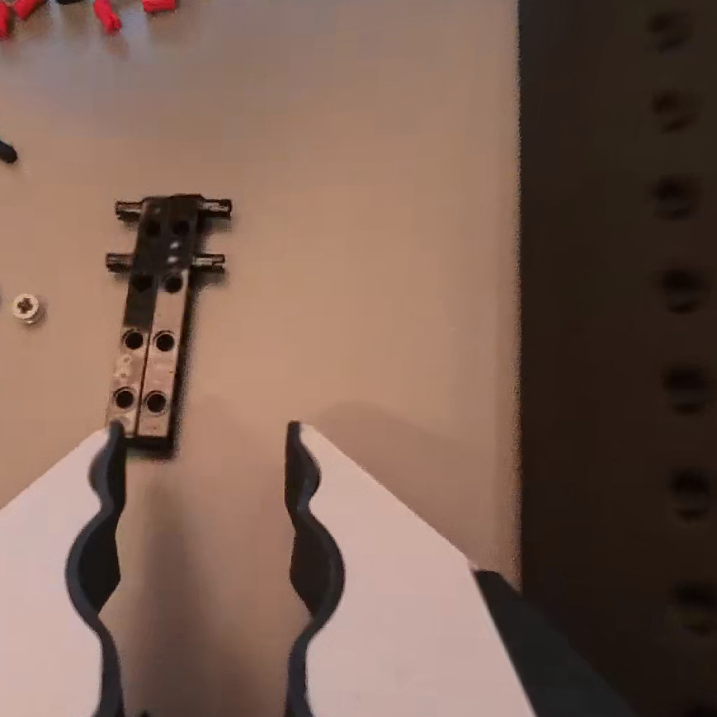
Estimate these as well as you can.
distance from camera to point (391, 574) ... 9 cm
point (549, 117) depth value ... 19 cm
point (131, 604) depth value ... 14 cm
estimated depth of point (473, 606) ... 9 cm
estimated depth of point (278, 435) ... 16 cm
